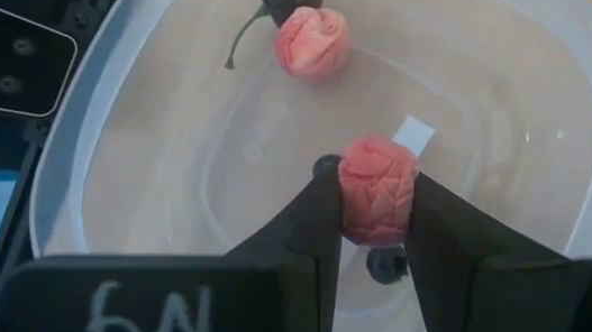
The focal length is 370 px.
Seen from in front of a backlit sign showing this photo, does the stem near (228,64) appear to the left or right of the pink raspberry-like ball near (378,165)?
left

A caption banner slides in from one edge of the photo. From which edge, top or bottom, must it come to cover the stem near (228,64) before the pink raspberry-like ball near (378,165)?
top

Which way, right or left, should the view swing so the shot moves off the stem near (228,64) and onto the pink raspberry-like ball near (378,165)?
right

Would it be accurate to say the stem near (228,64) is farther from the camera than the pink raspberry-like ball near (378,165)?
yes

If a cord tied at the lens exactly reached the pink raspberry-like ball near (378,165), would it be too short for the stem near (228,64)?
yes

